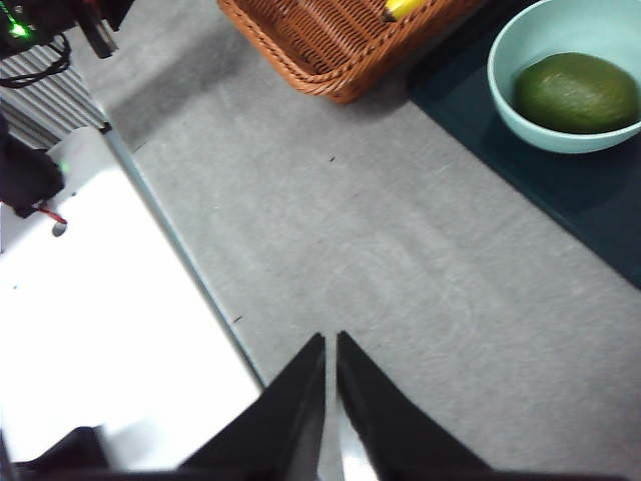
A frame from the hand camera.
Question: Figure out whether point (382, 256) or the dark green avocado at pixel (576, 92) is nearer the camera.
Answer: The dark green avocado at pixel (576, 92)

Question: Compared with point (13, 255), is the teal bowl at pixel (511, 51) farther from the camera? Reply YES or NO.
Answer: NO

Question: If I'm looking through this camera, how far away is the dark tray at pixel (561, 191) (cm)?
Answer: 32.8 cm

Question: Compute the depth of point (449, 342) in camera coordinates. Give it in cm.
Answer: 31.5 cm

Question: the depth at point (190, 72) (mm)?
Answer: 481 mm

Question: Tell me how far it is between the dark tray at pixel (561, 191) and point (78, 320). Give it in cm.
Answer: 41.2 cm

